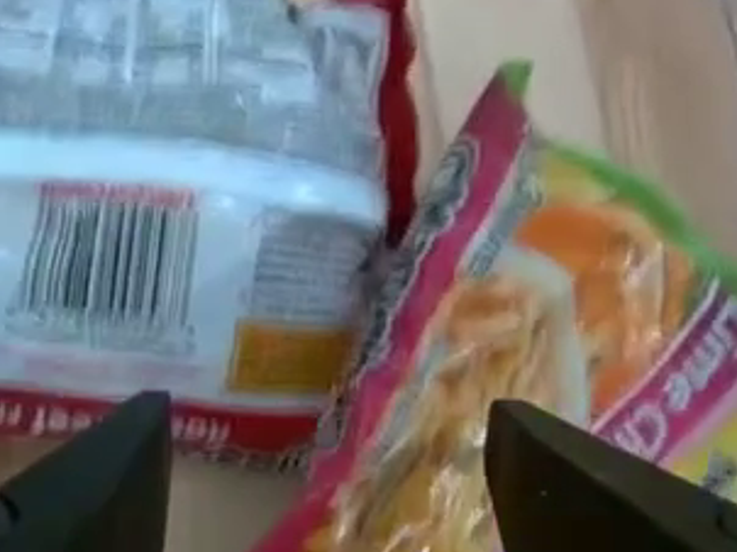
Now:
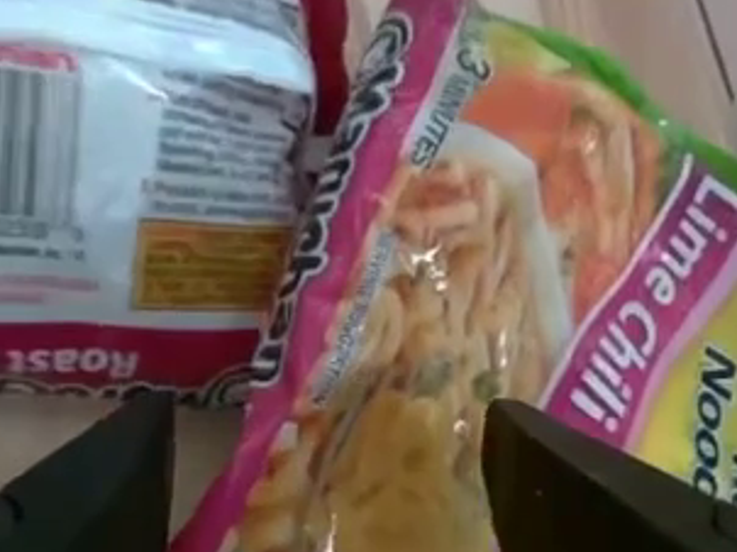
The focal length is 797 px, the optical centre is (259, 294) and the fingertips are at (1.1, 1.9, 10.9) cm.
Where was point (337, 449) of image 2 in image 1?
[379, 510]
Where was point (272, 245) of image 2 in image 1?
[342, 342]
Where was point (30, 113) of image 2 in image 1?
[158, 238]
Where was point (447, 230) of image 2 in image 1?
[490, 336]
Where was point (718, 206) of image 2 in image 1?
out of view
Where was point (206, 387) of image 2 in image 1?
[282, 455]
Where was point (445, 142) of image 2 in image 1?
[497, 259]
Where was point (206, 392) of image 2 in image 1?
[282, 459]
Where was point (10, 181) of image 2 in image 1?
[141, 290]
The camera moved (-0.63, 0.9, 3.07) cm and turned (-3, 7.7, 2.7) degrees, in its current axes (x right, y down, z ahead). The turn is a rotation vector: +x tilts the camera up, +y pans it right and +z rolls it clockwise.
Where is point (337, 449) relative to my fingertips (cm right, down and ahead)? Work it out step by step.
Match in image 1: (379, 510)
Lens distortion: small
Without the rotation = (379, 510) rotated by (3, -7.7, -2.7) degrees = (279, 460)
Shift in x = 279 - 337 = -58 px
Pixels from centre = 279 - 259 = 20 px
Depth = (focal length × move right - pixels from centre × move ahead) / shift = (797 × (-0.63) - 20 × 3.07) / (-58) = (-502.11 - 61.4) / (-58) = -563.51 / (-58) = 9.7 cm
Right of the camera = (x - centre x) × depth / focal length = (337 - 259) × 9.7 / 797 = 0.9 cm
Down from the camera = (y - centre y) × depth / focal length = (449 - 294) × 9.7 / 797 = 1.9 cm
From the fingertips = (right, down, depth) - fingertips = (0.9, 1.9, 9.7) - (1.1, 1.9, 10.9) = (-0.2, 0.0, -1.2) cm
If I closed now, would that point be between the fingertips? yes
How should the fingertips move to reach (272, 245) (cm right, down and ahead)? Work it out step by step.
Match in image 1: (342, 342)
Lens distortion: small
Without the rotation = (342, 342) rotated by (3, -7.7, -2.7) degrees = (236, 299)
Shift in y = 299 - 245 = 54 px
Pixels from centre = 299 - 294 = 5 px
Depth = (focal length × move down - pixels from centre × move ahead) / shift = (797 × 0.9 - 5 × 3.07) / 54 = (717.3 - 15.35) / 54 = 701.95 / 54 = 13.0 cm
Right of the camera = (x - centre x) × depth / focal length = (272 - 259) × 13.0 / 797 = 0.2 cm
Down from the camera = (y - centre y) × depth / focal length = (245 - 294) × 13.0 / 797 = -0.8 cm
From the fingertips = (right, down, depth) - fingertips = (0.2, -0.8, 13.0) - (1.1, 1.9, 10.9) = (-0.9, -2.7, 2.1) cm
If I closed now, would that point be between the fingertips? no
